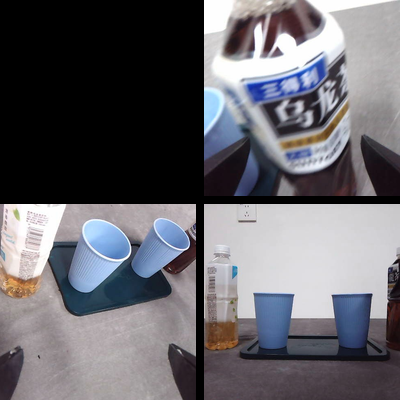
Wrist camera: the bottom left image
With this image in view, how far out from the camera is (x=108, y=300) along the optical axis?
0.403m

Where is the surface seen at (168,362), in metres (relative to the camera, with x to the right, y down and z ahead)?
(0.131, 0.112, 0.393)

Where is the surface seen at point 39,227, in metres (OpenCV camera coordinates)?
(-0.062, -0.079, 0.220)

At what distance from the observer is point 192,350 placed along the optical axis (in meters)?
0.434

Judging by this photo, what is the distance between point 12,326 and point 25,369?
2.56 inches

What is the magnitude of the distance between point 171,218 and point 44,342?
594 mm

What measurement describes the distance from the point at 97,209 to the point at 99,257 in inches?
11.90

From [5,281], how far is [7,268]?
0.100ft

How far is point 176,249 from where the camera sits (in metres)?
0.392

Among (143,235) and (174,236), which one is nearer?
(174,236)

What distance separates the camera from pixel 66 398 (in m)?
0.290

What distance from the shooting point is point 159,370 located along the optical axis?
37.5 centimetres

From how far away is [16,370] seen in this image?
114mm

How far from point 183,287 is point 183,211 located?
0.368 m

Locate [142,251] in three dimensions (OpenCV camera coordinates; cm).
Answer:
(9.3, -10.6, 44.1)

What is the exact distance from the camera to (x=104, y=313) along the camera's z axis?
38.8 centimetres

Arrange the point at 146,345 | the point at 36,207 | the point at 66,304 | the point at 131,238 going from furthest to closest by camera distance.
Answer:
the point at 131,238
the point at 146,345
the point at 66,304
the point at 36,207

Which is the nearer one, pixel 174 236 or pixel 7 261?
pixel 7 261

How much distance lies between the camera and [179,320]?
46.3cm

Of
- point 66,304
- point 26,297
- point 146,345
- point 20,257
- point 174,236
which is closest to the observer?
point 20,257

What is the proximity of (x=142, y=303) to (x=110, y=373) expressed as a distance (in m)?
0.170

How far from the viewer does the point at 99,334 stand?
362 mm

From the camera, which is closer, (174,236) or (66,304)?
(66,304)
